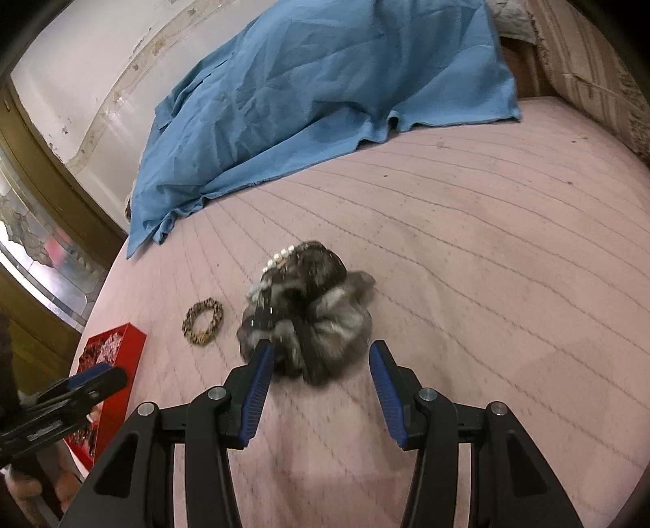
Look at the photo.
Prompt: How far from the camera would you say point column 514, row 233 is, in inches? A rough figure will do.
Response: About 6 inches

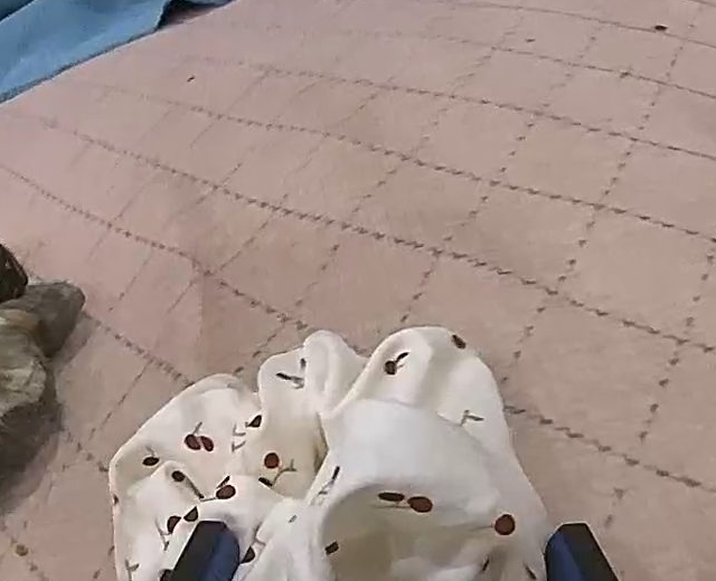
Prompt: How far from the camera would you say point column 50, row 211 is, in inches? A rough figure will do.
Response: About 11 inches

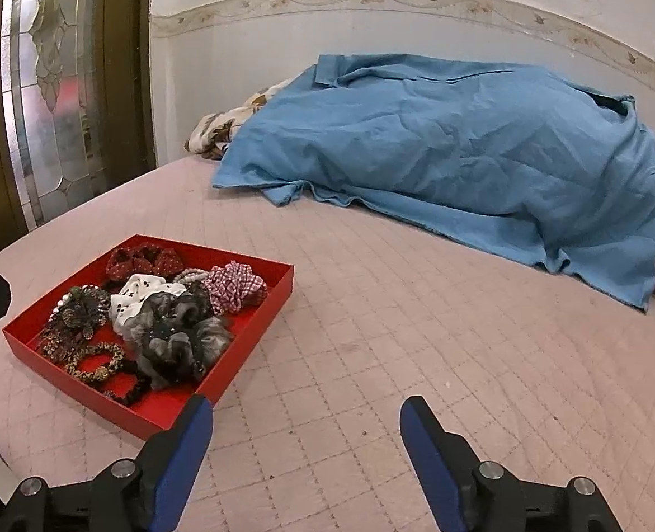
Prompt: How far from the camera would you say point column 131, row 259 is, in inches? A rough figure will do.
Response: About 14 inches

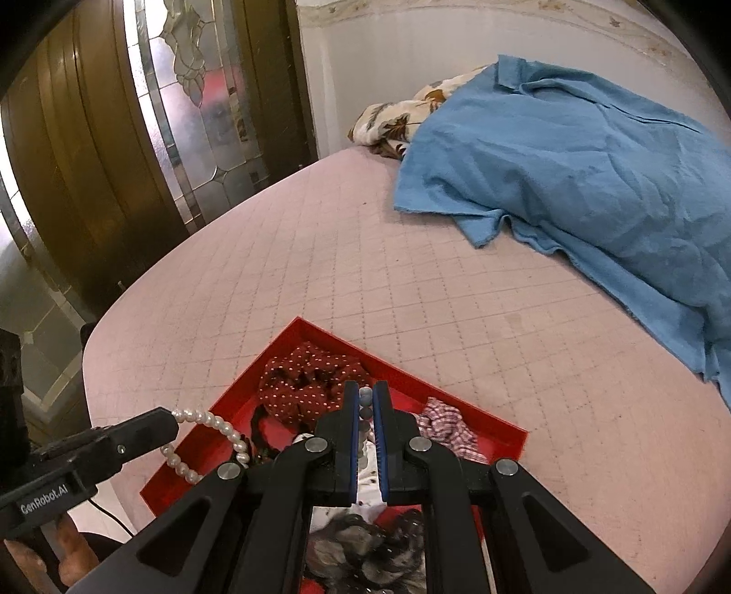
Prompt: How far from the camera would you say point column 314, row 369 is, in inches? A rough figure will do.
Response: About 9 inches

